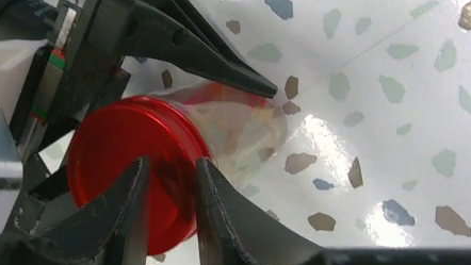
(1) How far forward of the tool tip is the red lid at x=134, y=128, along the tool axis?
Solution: 0.016 m
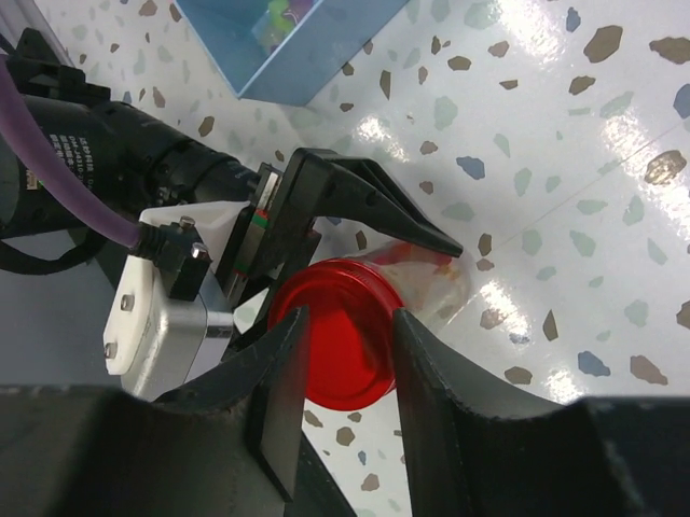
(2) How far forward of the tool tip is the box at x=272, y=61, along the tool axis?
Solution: 0.147 m
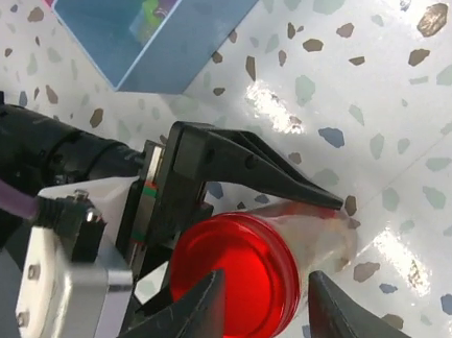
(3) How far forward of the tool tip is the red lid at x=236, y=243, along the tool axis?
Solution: 0.029 m
